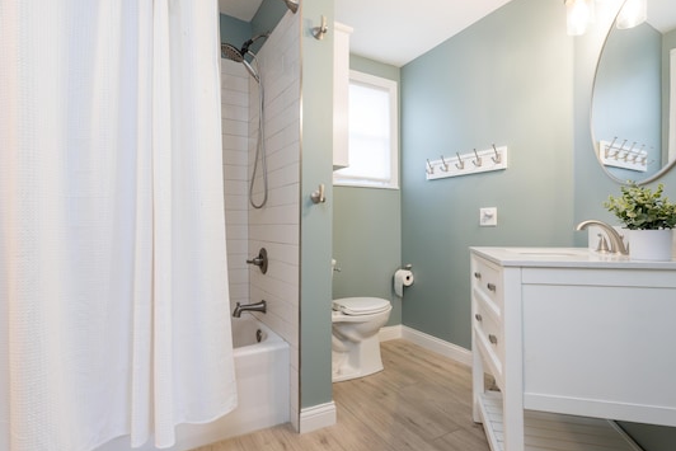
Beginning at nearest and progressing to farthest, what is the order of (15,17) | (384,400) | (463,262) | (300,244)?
(15,17), (300,244), (384,400), (463,262)

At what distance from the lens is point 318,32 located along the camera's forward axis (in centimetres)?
147

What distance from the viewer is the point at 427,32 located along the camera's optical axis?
231cm

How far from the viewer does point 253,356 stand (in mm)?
1413

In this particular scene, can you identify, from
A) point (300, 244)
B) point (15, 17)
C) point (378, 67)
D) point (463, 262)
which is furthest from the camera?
point (378, 67)

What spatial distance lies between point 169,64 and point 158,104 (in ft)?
0.55

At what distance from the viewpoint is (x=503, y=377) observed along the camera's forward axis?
1.00m

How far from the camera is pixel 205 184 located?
110cm

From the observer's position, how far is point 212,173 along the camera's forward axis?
1117 mm

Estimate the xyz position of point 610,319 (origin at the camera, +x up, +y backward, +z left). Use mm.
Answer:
(-265, -927, -763)

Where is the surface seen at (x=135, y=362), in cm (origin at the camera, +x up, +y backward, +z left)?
(-44, -98, 66)

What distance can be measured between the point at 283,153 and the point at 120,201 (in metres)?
0.80

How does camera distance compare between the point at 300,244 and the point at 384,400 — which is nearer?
the point at 300,244

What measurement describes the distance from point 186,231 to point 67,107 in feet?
1.66

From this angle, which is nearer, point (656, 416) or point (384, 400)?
point (656, 416)

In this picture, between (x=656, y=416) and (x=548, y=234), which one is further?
(x=548, y=234)

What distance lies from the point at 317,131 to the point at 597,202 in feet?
4.51

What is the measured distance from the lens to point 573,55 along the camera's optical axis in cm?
173

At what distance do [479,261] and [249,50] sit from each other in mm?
1864

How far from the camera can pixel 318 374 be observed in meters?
1.49

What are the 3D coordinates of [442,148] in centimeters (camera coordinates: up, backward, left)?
(58, -239, -77)

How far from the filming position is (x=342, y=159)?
1.67m

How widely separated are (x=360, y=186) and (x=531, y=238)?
1211 mm
